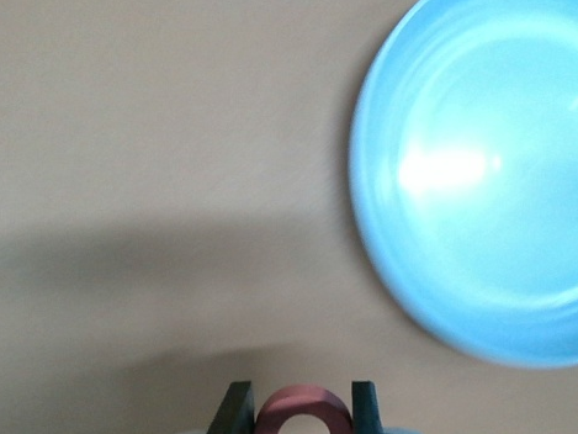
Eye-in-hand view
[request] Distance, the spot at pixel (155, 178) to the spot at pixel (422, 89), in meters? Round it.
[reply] They're about 0.14 m apart.
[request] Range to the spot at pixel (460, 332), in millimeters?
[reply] The camera is 218 mm from the spot at pixel (460, 332).
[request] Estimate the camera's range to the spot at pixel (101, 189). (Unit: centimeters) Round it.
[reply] The spot at pixel (101, 189) sits about 23 cm away.
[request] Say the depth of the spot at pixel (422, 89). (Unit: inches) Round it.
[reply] Around 9 in.
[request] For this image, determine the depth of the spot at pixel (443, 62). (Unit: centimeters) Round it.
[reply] I'd estimate 23 cm.
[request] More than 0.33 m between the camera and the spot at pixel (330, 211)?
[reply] no
